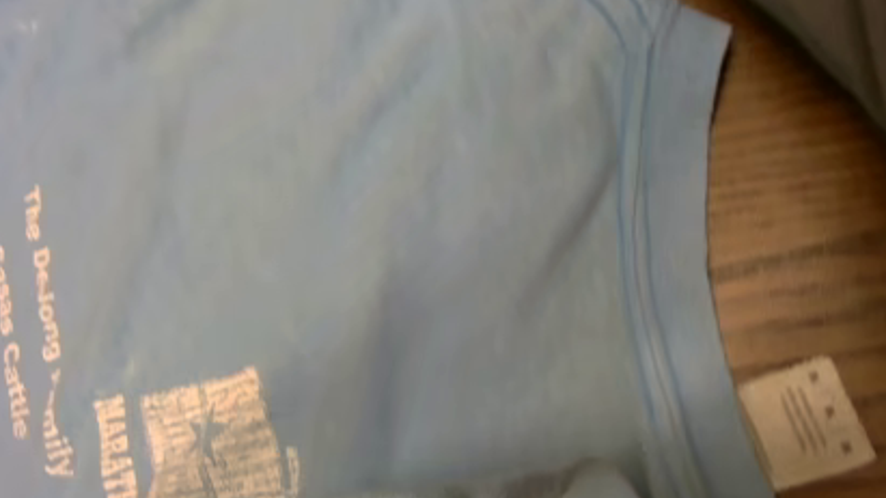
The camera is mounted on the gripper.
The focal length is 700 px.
[request] Is the white tag narrow enough to fit in the gripper, which opens to 0.0099 m?
[reply] No
[request] To put the cloth at (246, 238) where the white tag is, should it go right or left in the photo?
[reply] right
[request] If the cloth at (246, 238) is your reference, is the white tag up or down in this image?
[reply] down
